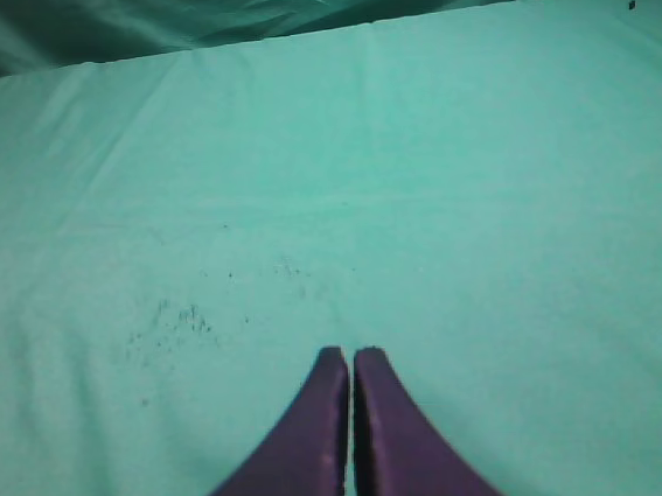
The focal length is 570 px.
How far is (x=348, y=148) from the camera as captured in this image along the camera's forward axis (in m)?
0.451

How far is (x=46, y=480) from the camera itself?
0.278 m

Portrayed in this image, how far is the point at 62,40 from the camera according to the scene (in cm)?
75.7

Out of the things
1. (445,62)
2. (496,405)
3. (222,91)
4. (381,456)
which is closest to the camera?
(381,456)

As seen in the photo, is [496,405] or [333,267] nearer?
[496,405]

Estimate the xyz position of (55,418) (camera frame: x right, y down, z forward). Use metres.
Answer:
(-0.140, 0.086, 0.304)

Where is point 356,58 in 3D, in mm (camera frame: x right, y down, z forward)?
(26, -194, 580)

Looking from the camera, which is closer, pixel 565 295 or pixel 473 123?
pixel 565 295

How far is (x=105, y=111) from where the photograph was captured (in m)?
0.606

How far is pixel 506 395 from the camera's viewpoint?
0.262 metres

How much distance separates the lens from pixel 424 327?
30.1 centimetres

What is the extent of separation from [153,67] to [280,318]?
1.546ft

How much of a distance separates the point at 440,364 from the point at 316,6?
538 millimetres

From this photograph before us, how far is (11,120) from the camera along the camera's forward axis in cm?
63.6

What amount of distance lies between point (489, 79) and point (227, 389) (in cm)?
34.8

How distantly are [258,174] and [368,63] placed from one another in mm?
197

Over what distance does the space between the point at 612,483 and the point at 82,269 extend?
0.337 m

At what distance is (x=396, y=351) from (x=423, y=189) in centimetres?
13.9

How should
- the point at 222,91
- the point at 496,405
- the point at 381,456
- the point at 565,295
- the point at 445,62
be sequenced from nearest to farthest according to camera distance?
the point at 381,456, the point at 496,405, the point at 565,295, the point at 445,62, the point at 222,91

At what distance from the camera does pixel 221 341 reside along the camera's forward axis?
32.2 centimetres

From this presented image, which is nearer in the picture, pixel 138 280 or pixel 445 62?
pixel 138 280

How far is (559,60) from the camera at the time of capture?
492 mm

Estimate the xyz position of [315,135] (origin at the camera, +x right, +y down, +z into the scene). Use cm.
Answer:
(-1.3, -9.4, 47.8)
